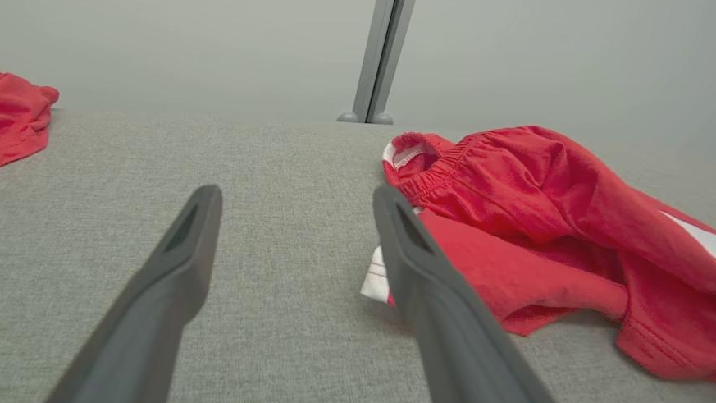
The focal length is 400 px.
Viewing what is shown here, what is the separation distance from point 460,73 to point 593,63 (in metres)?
0.258

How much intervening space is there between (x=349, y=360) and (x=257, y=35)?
1.838 feet

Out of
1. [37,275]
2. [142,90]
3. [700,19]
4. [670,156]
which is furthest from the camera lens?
[700,19]

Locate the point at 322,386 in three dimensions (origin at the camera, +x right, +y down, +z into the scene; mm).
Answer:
(-17, 89, 198)

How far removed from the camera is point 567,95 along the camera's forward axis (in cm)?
81.5

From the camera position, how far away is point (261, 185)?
0.307 m

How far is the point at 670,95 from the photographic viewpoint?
857 millimetres

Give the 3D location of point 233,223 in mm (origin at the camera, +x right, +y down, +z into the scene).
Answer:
(-85, 15, 267)

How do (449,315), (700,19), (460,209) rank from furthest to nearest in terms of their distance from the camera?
(700,19) > (460,209) > (449,315)

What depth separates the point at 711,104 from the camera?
89.2cm

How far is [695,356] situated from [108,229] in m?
0.345

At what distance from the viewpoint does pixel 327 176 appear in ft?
1.105

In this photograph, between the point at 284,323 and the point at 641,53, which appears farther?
the point at 641,53

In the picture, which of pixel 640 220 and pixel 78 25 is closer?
pixel 640 220

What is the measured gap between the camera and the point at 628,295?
9.89 inches

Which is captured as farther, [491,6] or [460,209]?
[491,6]

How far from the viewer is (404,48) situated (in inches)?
27.30

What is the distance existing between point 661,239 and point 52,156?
419 mm

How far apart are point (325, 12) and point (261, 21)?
0.340ft

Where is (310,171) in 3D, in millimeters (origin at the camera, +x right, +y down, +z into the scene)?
(-41, -25, 336)

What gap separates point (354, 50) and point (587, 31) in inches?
16.66

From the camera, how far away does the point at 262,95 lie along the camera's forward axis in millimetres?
684

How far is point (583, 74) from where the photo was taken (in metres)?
0.791
